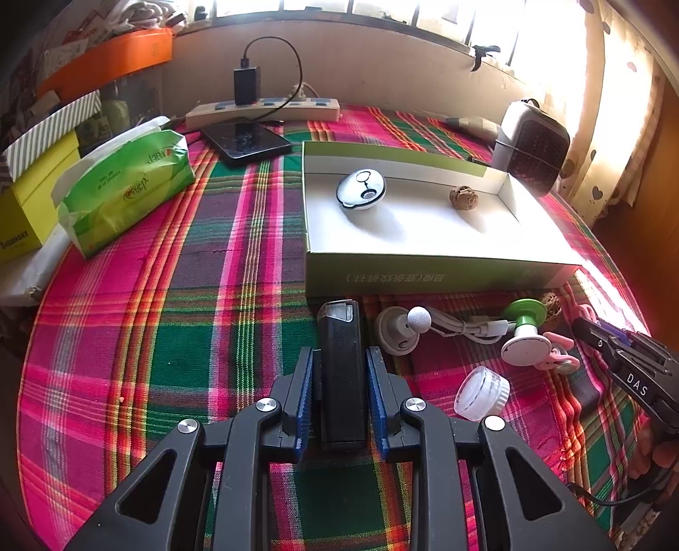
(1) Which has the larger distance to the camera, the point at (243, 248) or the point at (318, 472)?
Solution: the point at (243, 248)
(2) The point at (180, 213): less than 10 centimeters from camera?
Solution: nope
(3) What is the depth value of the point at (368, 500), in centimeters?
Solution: 8.8 centimeters
